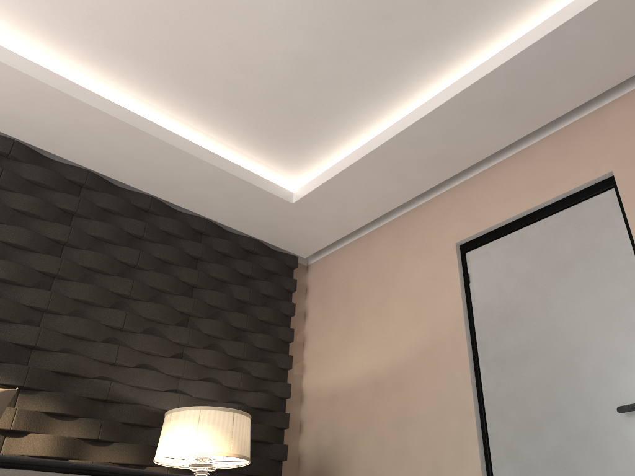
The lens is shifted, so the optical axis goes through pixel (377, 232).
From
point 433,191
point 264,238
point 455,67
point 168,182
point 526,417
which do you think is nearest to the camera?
point 526,417

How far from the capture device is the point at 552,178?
118 inches

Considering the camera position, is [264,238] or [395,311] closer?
[395,311]

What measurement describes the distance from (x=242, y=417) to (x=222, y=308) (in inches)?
40.4

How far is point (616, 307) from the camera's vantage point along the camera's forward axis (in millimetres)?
2547

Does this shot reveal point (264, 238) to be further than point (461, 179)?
Yes

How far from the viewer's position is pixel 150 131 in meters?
3.04

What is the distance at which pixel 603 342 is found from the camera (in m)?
2.53

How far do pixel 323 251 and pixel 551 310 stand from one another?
6.75 ft

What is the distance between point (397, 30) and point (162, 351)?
7.30ft

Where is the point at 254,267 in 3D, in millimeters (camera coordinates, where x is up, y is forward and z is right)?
(-251, 3921, -884)

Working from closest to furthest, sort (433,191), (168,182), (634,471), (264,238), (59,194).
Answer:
(634,471), (59,194), (168,182), (433,191), (264,238)

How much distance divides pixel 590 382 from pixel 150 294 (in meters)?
2.49

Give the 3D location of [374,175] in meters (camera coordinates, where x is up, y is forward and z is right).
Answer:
(0.36, 3.41, -0.02)

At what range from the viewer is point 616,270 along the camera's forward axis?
8.56 feet

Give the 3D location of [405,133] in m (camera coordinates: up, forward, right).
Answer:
(0.56, 3.08, 0.16)

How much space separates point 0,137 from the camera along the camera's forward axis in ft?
9.79

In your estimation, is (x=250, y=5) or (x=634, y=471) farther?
(x=250, y=5)

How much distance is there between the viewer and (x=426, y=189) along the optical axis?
11.7 feet

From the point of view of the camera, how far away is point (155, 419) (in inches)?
119

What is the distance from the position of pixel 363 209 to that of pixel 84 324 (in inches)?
71.0

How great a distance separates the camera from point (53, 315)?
9.40 ft

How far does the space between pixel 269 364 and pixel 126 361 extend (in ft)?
3.15
